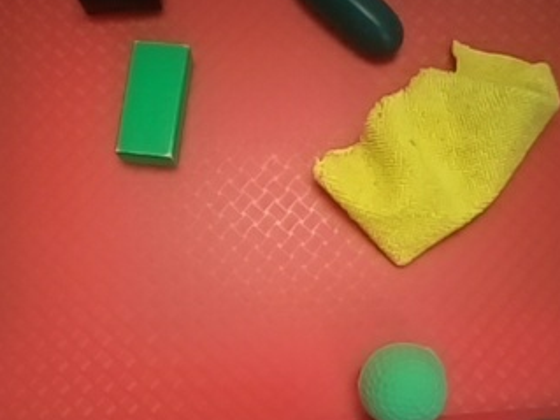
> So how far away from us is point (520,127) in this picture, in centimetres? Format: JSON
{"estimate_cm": 28.8}
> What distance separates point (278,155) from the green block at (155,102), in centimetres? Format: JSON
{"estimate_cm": 6.5}
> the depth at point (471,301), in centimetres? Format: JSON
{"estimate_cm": 28.0}
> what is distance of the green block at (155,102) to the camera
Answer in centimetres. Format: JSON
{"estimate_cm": 29.5}
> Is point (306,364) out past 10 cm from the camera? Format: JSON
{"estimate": true}
